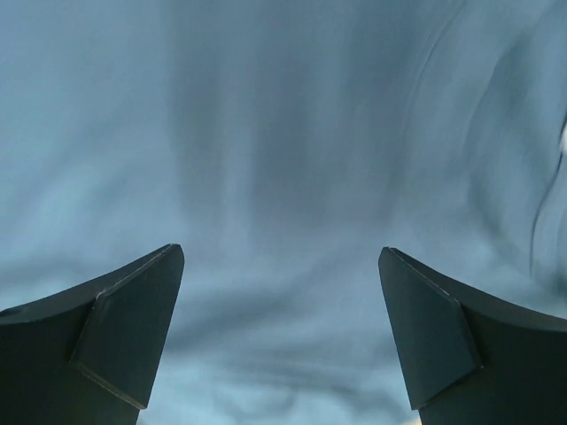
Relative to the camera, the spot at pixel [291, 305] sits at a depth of 204 mm.
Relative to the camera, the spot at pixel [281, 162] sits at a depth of 162 mm.
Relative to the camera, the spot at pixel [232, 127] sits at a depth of 157 mm.
